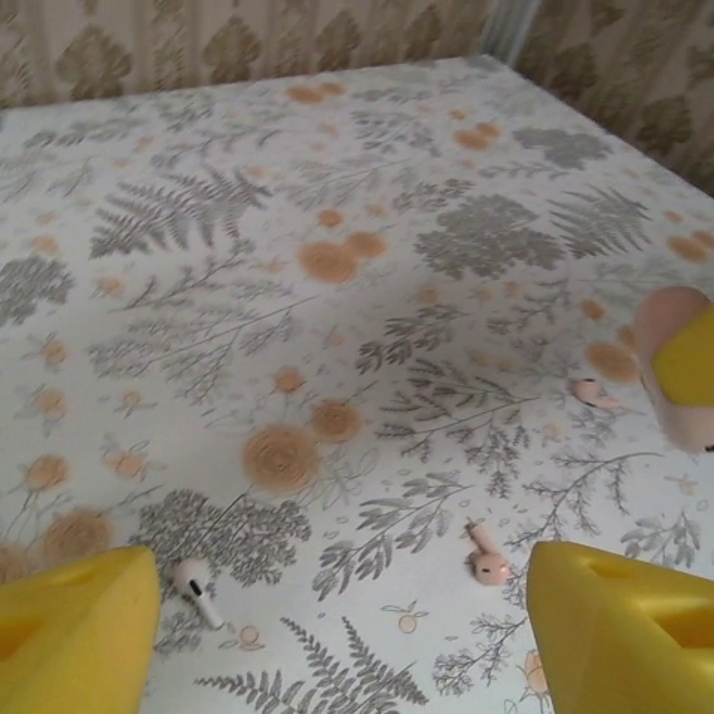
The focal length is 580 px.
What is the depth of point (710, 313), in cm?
13.4
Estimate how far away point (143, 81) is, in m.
0.545
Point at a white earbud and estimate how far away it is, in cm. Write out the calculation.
Position in the image: (194, 573)
Endpoints: (187, 559), (204, 620)
Size in pixels = √((204 - 187)² + (620 - 559)²) = 63 px
Physical size ≈ 2.7 cm
Depth = focal length × physical size / size in pixels = 580 × 2.7 / 63 = 24.9 cm
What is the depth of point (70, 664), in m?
0.064
